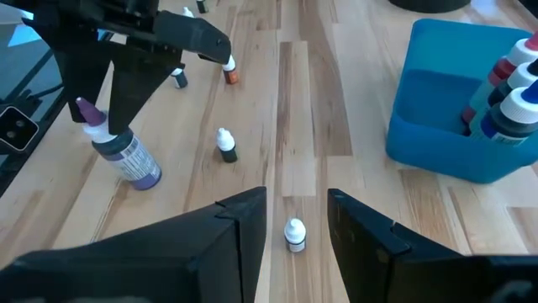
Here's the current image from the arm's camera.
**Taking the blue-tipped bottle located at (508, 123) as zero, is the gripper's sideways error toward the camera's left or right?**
left

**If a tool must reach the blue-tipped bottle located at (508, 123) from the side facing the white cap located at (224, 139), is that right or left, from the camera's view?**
left

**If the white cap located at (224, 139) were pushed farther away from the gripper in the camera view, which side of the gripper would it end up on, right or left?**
left

